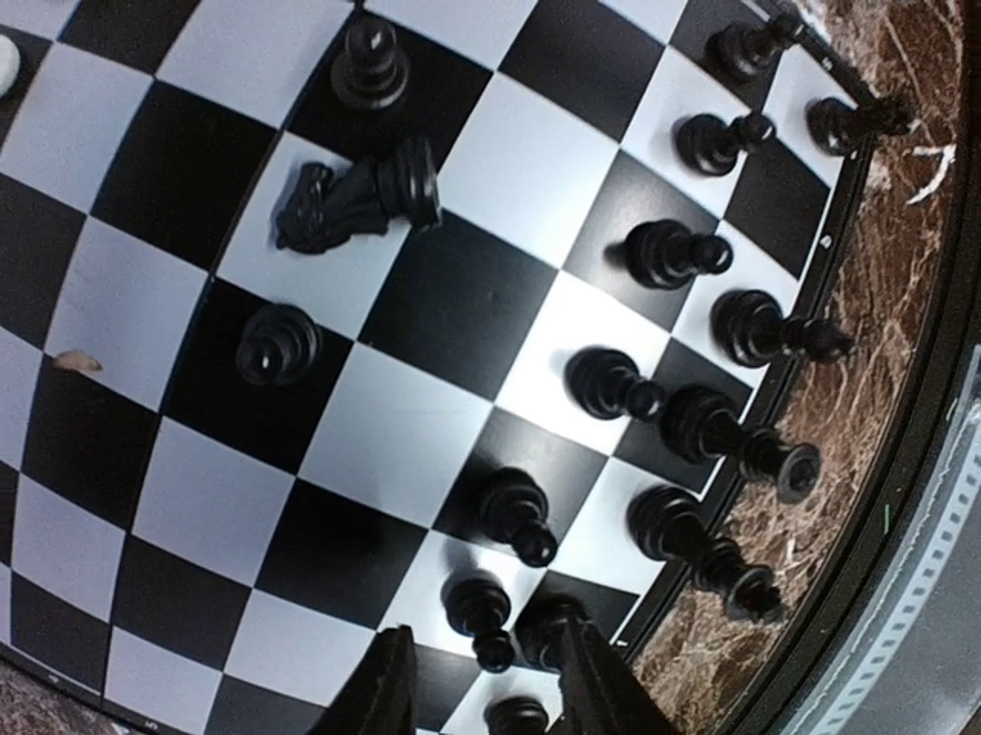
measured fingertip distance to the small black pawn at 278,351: 68 mm
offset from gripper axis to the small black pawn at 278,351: left by 37 mm, up by 54 mm
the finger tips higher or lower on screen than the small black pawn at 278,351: lower
